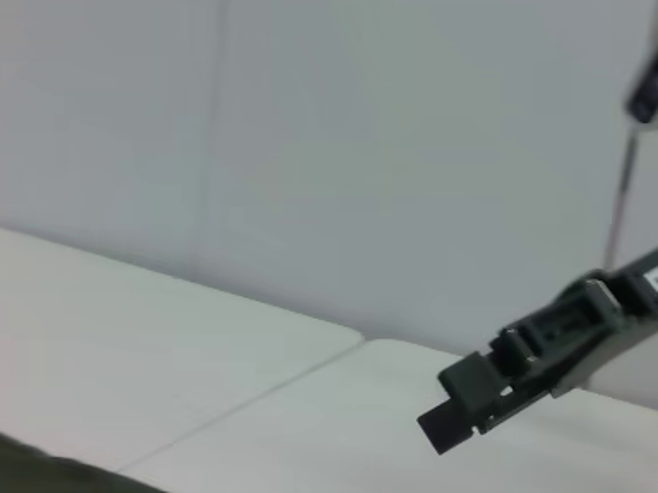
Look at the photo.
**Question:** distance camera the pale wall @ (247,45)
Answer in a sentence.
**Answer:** In this image, the depth of the pale wall @ (247,45) is roughly 95.5 cm.

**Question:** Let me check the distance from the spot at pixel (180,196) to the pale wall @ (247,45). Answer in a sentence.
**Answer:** The direct distance between the spot at pixel (180,196) and the pale wall @ (247,45) works out to 16.7 cm.

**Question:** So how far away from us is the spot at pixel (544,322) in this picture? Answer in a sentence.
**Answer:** The camera sees the spot at pixel (544,322) at a depth of 51.1 cm.

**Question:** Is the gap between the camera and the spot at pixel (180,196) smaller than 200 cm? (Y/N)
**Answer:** Y

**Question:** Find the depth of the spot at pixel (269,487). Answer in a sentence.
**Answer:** In this image, the depth of the spot at pixel (269,487) is roughly 61.8 cm.

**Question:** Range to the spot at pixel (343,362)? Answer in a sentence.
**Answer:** The spot at pixel (343,362) sits 85.0 cm from the camera.

